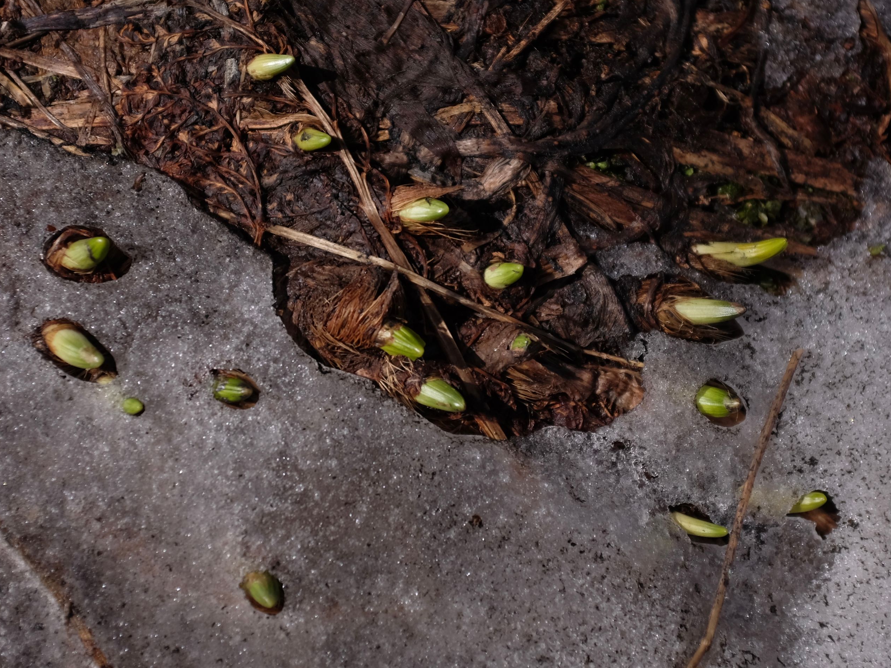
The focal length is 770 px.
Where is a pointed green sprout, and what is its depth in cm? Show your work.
Position in the image: (742, 250)
Edges: (695, 253), (784, 248)
Size in the image = √((784 - 695)² + (253 - 248)²) = 89 px
Real size ≈ 3.3 cm
Distance = focal length · real size / size in the image = 770 · 3.3 / 89 = 28.6 cm
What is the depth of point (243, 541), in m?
0.269
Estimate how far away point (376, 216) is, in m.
0.271
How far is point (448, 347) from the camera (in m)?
0.277
